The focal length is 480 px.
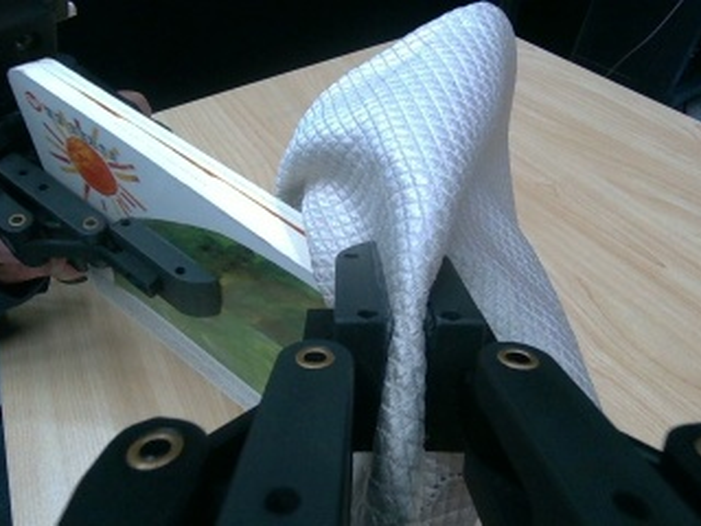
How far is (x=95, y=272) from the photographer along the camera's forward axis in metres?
0.220

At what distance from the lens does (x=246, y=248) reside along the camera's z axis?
0.136 metres

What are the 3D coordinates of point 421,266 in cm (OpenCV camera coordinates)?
(1.3, 0.1, 8.5)

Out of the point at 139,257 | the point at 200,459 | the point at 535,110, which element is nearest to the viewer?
the point at 200,459

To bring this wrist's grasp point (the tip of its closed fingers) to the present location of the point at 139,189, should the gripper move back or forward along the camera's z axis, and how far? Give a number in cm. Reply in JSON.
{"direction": "forward", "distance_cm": 3.3}

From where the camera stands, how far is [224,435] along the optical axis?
0.221 ft

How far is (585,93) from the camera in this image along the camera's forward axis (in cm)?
49.1

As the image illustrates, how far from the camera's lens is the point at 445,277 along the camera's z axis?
0.092 metres

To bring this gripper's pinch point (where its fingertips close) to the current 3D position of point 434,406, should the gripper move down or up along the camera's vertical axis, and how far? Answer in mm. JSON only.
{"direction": "down", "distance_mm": 18}

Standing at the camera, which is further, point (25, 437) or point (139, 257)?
point (25, 437)

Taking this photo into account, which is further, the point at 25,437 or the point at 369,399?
the point at 25,437

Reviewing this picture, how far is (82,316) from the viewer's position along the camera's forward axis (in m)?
0.311

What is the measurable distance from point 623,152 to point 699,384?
0.229 meters

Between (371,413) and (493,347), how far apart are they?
2.3 cm

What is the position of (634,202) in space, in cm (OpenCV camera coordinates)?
(22.1, -4.7, 37.4)

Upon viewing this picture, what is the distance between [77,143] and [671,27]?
154.5 centimetres

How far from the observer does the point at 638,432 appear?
9.88 inches

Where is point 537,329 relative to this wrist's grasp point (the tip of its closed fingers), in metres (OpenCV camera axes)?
(0.042, 0.011, 0.012)

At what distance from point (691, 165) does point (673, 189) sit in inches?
1.69

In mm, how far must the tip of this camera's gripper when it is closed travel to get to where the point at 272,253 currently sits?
28

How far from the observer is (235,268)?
146 millimetres

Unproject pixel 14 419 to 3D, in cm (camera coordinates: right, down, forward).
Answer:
(-19.0, 8.8, 26.3)

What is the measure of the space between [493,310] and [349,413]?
0.228 feet

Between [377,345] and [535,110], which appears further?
[535,110]

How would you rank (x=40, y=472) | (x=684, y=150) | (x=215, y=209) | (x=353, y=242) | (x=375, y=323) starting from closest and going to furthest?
1. (x=375, y=323)
2. (x=353, y=242)
3. (x=215, y=209)
4. (x=40, y=472)
5. (x=684, y=150)

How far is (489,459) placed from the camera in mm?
70

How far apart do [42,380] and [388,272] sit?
278 millimetres
